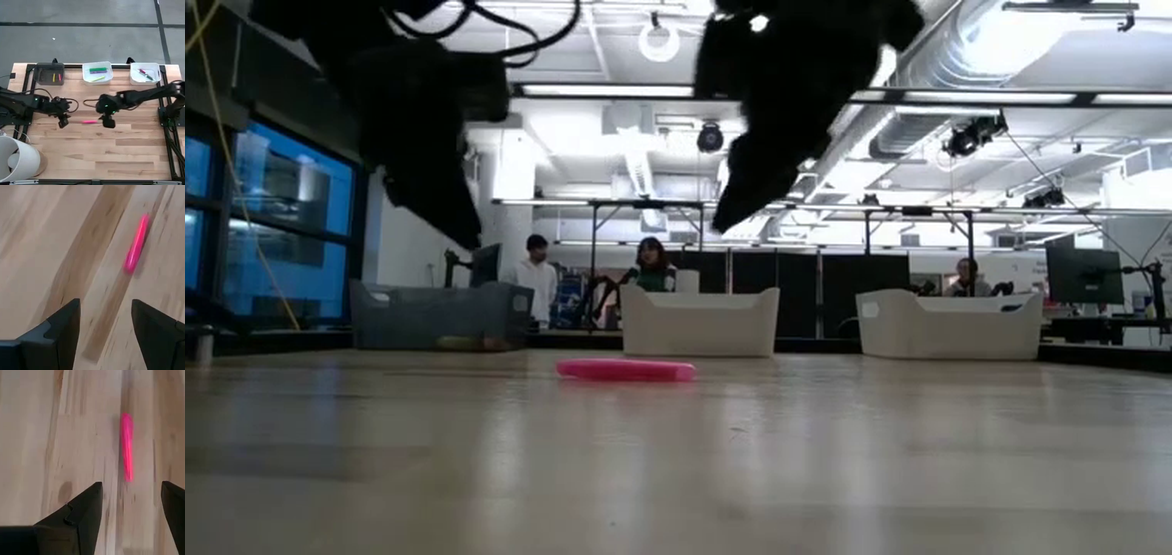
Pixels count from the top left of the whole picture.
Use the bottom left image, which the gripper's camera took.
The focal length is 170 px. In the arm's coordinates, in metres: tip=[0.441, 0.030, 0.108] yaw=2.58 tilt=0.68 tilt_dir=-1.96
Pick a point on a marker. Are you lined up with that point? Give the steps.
Marker: pixel (126, 447)
Going straight down, the gripper lands at: (138, 500)
Offset right in the picture ≈ -0.013 m
Offset up in the picture ≈ 0.064 m
Picture right, in the arm's axes = (cos(yaw), sin(yaw)) = (cos(2.58), sin(2.58)) = (-0.846, 0.533)
Picture up, in the arm's axes = (-sin(yaw), cos(yaw)) = (-0.533, -0.846)
Move = offset right × picture right + offset up × picture up = -0.013 × (-0.846, 0.533) + 0.064 × (-0.533, -0.846) = (-0.023, -0.061) m
New position = tip + move = (0.441, 0.030) + (-0.023, -0.061) = (0.418, -0.031) m
Distance to move = √((-0.023)² + (-0.061)²) = 0.065 m
Lined up (within 0.02 m)? 0.065 ≥ 0.02, so no
